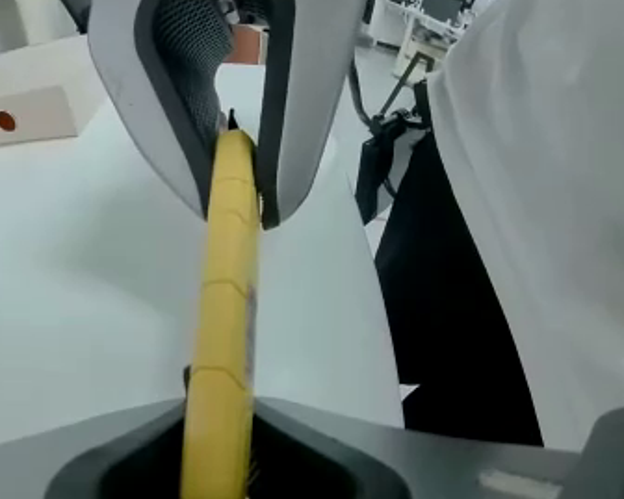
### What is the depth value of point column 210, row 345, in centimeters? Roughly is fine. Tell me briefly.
The range from the camera to point column 210, row 345 is 7 centimeters.

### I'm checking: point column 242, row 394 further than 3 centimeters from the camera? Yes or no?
Yes.

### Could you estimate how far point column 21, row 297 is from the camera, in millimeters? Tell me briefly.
Point column 21, row 297 sits 104 millimeters from the camera.

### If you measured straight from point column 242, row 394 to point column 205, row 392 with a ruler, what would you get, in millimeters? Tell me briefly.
Point column 242, row 394 and point column 205, row 392 are 11 millimeters apart.

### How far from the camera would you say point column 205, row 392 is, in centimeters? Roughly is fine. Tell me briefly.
Point column 205, row 392 has a depth from the camera of 7 centimeters.

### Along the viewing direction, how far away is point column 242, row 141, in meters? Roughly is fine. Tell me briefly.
The estimated depth of point column 242, row 141 from the camera is 0.09 meters.

